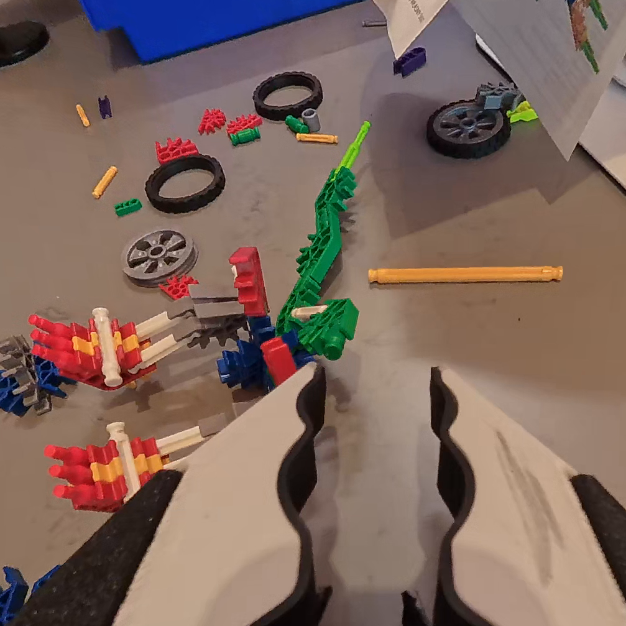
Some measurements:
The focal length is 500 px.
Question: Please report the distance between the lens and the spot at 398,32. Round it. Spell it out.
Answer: nineteen centimetres

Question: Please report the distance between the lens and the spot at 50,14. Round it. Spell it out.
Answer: fifty-four centimetres

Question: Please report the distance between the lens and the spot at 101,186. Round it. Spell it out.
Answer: thirty-four centimetres

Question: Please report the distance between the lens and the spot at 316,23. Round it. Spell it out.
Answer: forty-three centimetres

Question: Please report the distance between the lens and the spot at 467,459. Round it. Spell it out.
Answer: nine centimetres

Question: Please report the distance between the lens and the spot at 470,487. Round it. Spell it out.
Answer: eight centimetres

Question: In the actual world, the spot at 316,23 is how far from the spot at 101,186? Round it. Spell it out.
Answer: twenty-one centimetres

